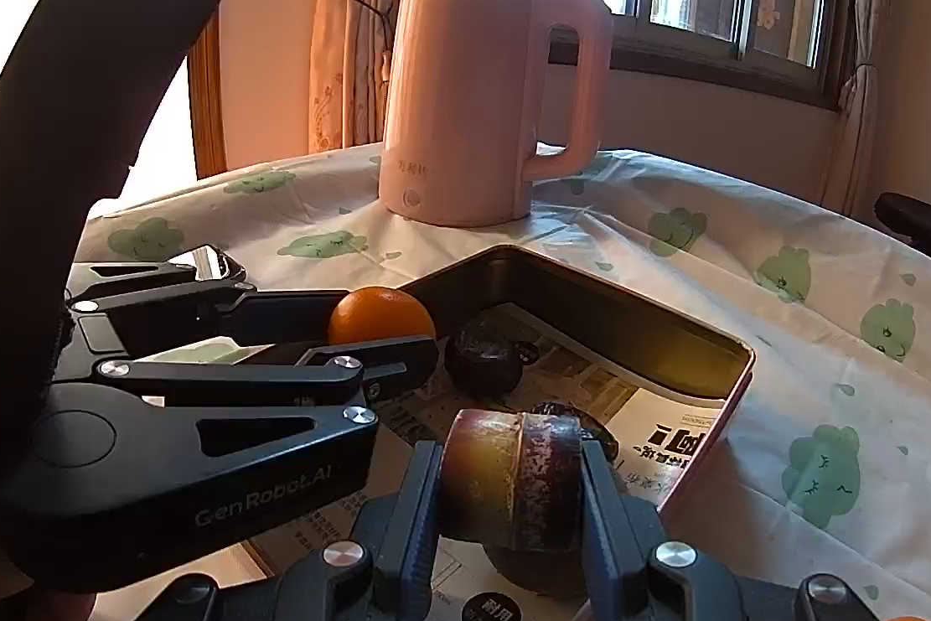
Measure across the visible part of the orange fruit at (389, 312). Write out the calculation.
Physical size ≈ 3.4 cm
Edge pixels: (330, 317), (426, 310)
Size in the image = √((426 − 330)² + (317 − 310)²) = 96 px
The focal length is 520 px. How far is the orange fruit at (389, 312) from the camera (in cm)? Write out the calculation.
Depth = focal length × physical size / size in the image = 520 × 3.4 / 96 = 18.4 cm
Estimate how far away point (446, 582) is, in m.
0.156
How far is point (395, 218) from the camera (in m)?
0.418
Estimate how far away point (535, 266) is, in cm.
27.6
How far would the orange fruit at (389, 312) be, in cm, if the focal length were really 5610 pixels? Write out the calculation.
Depth = focal length × physical size / size in the image = 5610 × 3.4 / 96 = 198.7 cm
